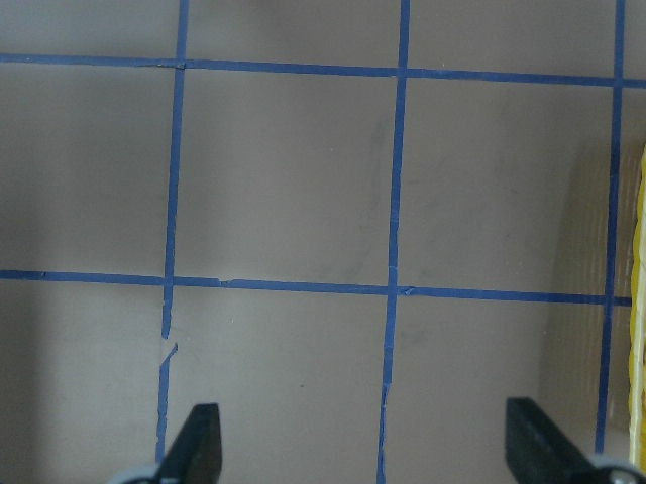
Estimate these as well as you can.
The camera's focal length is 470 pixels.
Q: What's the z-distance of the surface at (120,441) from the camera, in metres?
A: Approximately 0.504 m.
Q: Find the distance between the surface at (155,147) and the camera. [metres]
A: The camera is 0.506 m from the surface at (155,147).
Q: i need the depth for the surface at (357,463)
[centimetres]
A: The camera is 50.3 cm from the surface at (357,463).
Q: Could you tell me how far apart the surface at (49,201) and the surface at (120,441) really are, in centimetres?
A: Roughly 27.1 cm in a straight line.
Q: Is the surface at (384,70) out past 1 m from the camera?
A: nope
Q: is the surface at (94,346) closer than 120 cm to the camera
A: yep
